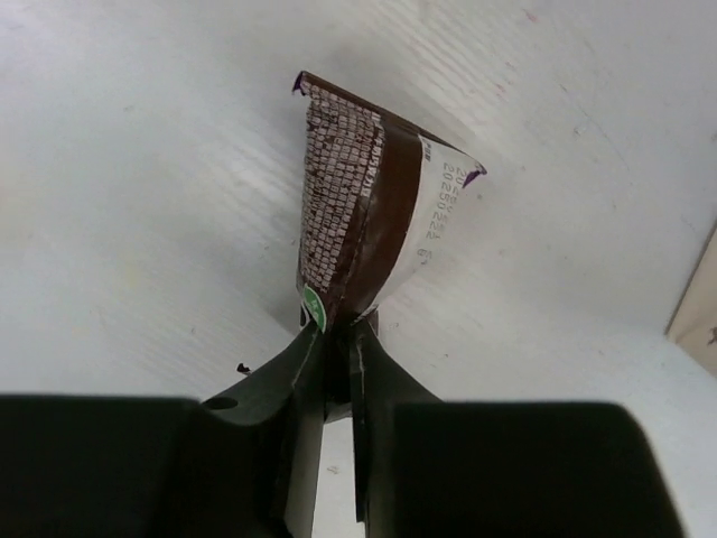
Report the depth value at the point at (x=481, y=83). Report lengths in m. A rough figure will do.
approx. 0.14 m
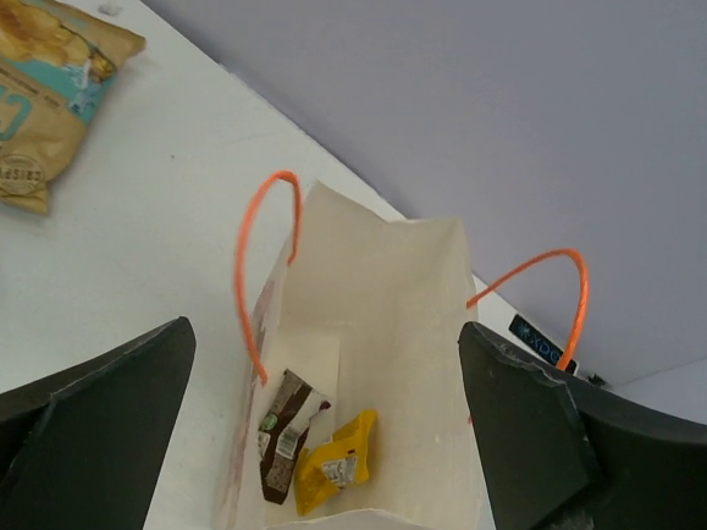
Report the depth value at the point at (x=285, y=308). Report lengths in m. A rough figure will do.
approx. 0.49 m
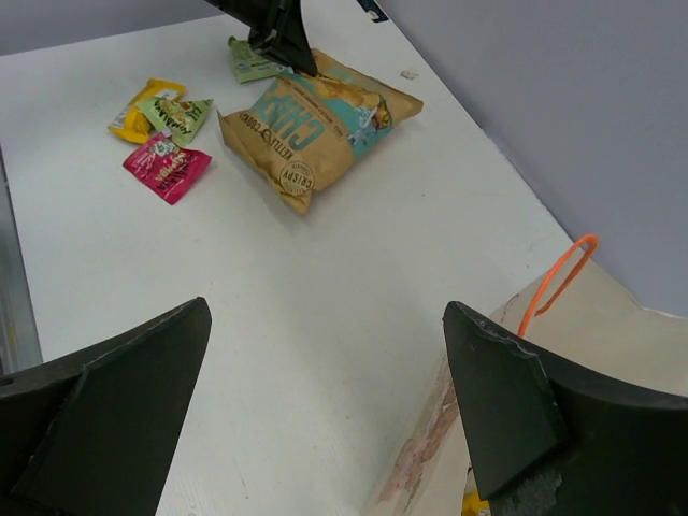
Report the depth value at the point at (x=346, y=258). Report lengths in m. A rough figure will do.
approx. 0.57 m
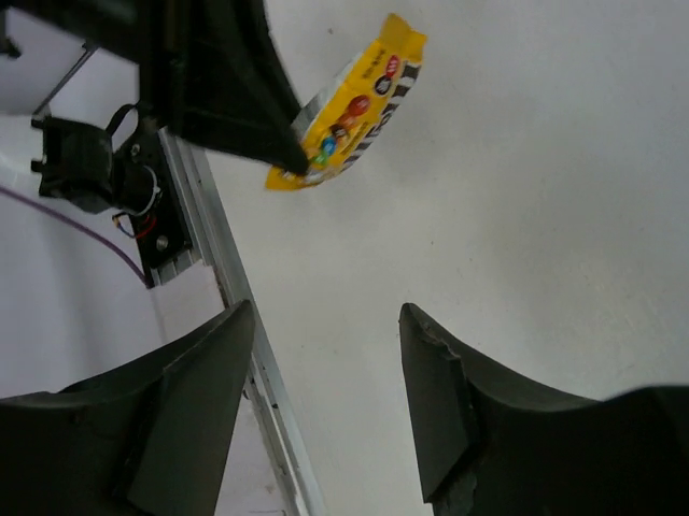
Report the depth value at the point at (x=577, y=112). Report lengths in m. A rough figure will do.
approx. 0.34 m
